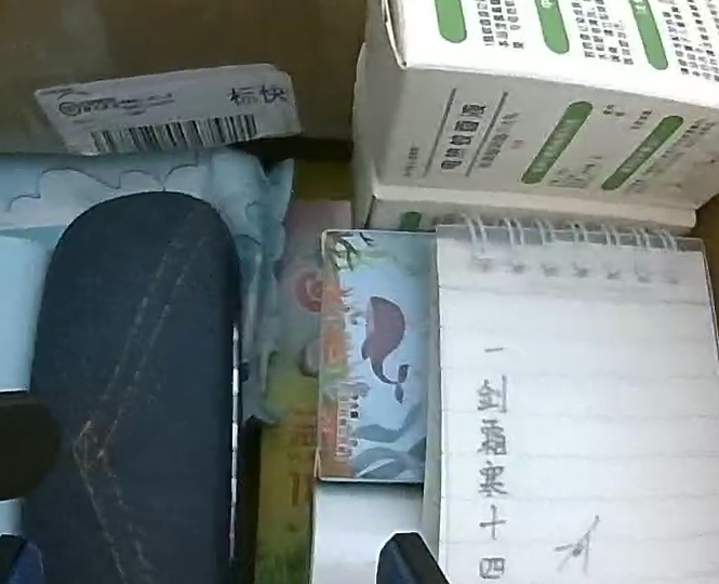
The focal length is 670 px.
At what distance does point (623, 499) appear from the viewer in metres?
0.138

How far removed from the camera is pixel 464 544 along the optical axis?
13.3cm

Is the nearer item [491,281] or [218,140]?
[491,281]

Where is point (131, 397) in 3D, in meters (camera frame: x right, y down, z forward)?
(-0.065, 0.030, 0.182)

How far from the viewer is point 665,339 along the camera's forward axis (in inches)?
5.88

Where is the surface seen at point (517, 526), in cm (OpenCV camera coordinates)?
(3.6, 4.9, 13.5)

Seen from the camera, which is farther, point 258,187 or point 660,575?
point 258,187

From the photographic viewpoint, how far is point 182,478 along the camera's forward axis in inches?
7.04

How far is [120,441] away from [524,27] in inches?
5.86

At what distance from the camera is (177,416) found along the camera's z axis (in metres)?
0.184

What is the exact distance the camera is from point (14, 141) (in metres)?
0.197

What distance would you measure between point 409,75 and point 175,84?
0.094 m

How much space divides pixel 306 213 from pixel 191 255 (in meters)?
0.041

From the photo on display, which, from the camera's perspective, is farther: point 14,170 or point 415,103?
point 14,170

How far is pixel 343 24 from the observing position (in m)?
0.162

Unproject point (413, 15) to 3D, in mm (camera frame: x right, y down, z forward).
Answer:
(12, -50, 114)

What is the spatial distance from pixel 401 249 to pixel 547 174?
4.0 cm

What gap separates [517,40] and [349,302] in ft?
0.242

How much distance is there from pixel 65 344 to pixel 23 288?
0.029 m

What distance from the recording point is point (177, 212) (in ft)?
0.667

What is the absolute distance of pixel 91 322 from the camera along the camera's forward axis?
0.188m
